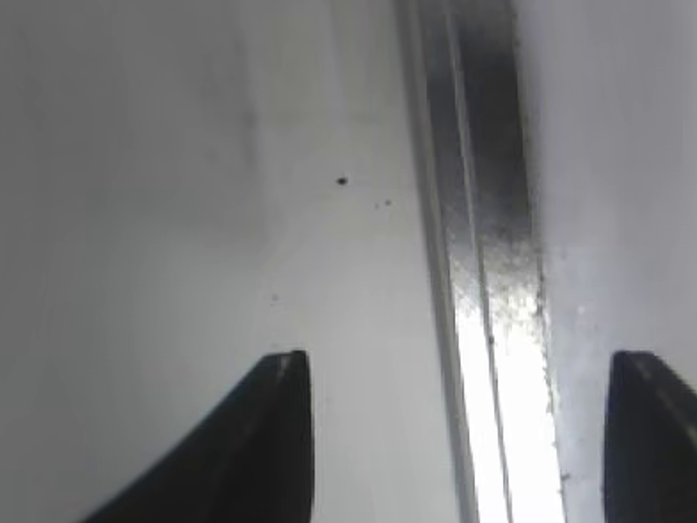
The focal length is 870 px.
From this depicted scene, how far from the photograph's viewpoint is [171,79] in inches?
6.12

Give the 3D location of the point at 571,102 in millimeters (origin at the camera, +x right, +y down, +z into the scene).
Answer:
(40, -29, 154)

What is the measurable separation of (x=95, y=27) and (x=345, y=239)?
0.057 metres

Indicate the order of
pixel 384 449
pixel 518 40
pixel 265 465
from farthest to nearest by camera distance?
pixel 384 449, pixel 518 40, pixel 265 465

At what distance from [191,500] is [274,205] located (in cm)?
8.4

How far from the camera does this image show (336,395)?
0.175m

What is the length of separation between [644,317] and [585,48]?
53 millimetres

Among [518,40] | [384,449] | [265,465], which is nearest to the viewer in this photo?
[265,465]

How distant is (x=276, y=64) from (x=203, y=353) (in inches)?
2.22

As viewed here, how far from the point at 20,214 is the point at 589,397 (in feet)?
0.365

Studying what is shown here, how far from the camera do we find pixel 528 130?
0.155 metres

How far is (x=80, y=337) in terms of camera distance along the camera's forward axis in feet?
0.559

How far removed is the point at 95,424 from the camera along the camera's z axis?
0.176 meters

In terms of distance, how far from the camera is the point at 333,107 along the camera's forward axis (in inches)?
6.15

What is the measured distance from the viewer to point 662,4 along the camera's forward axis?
0.487ft

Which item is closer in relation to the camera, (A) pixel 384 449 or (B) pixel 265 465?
(B) pixel 265 465

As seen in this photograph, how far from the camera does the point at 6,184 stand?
6.37 inches

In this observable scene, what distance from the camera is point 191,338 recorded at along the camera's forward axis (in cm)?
17.0

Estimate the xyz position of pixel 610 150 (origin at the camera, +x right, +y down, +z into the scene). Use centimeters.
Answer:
(4.8, -2.0, 15.6)

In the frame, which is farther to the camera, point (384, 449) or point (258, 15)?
point (384, 449)

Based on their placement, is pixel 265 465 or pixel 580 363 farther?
pixel 580 363

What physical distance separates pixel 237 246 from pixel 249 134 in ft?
0.069

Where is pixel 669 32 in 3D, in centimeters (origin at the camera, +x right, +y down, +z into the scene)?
(5.7, -4.1, 15.0)
